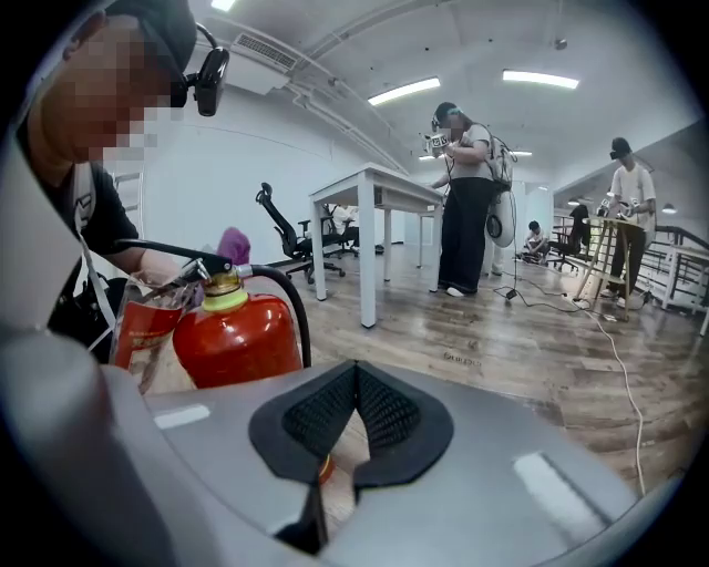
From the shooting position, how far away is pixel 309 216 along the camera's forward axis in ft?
9.521

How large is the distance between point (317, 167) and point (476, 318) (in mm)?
3454

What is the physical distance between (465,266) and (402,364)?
90.0 centimetres

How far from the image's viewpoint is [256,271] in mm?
166

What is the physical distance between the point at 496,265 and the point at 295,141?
365.3 cm

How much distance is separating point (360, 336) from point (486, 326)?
676 mm

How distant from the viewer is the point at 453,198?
102.5cm

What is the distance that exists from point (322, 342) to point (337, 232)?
2.599 meters

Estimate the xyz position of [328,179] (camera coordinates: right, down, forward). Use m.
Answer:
(-0.625, -2.013, 3.109)

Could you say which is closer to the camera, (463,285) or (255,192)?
(463,285)

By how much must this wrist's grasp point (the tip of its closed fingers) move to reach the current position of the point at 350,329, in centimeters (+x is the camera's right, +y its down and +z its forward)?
(-3.6, 20.6, 72.4)

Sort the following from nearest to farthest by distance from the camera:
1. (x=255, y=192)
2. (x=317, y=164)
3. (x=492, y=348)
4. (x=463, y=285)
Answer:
(x=492, y=348) < (x=463, y=285) < (x=255, y=192) < (x=317, y=164)

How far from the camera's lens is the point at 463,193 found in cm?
95.0

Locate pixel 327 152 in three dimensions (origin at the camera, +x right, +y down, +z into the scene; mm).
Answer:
(-656, -2612, 2959)

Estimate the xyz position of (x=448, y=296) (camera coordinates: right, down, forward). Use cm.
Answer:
(67.6, 13.5, 118.5)

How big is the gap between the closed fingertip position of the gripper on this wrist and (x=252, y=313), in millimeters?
96

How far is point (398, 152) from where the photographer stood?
435.9cm

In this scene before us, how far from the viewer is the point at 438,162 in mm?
4347

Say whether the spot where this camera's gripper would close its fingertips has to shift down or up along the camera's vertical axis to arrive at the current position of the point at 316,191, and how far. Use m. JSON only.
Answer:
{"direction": "up", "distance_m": 0.586}

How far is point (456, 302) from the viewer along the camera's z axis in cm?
105.9

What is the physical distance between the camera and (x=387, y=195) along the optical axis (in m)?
0.806

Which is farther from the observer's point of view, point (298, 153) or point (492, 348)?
point (298, 153)

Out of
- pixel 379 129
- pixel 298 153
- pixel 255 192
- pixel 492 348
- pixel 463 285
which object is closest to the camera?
pixel 492 348

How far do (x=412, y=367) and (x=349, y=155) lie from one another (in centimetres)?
437.4

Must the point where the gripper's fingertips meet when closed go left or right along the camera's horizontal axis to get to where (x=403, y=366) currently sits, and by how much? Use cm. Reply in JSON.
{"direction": "right", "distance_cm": 17.2}

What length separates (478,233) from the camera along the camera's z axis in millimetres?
997

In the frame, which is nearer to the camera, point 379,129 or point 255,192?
point 255,192
